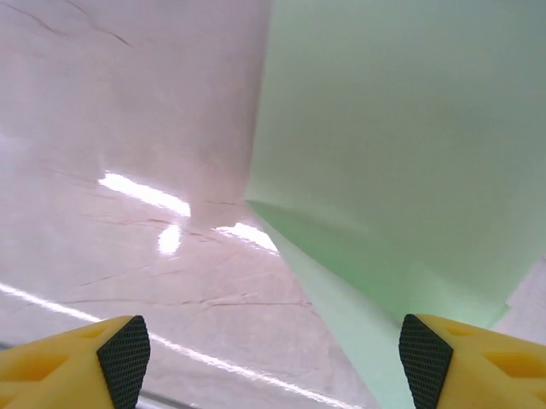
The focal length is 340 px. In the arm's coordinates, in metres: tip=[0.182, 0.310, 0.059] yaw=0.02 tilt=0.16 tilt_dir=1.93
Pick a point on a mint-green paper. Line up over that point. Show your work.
Mint-green paper: at (398, 162)
Spot straight below the gripper: (280, 254)
Offset right in the image ≈ 0.045 m
Offset up in the image ≈ 0.038 m
Image right, in the arm's axes = (cos(yaw), sin(yaw)) = (cos(0.02), sin(0.02)) = (1.000, 0.020)
Image up, in the arm's axes = (-sin(yaw), cos(yaw)) = (-0.020, 1.000)
Move = offset right * image right + offset up * image up = 0.045 * (1.000, 0.020) + 0.038 * (-0.020, 1.000) = (0.044, 0.039) m
Goal = tip + move = (0.182, 0.310) + (0.044, 0.039) = (0.226, 0.349) m
Distance to move = sqrt(0.044^2 + 0.039^2) = 0.059 m
Already lined up (within 0.02 m)? 0.059 >= 0.02, so no
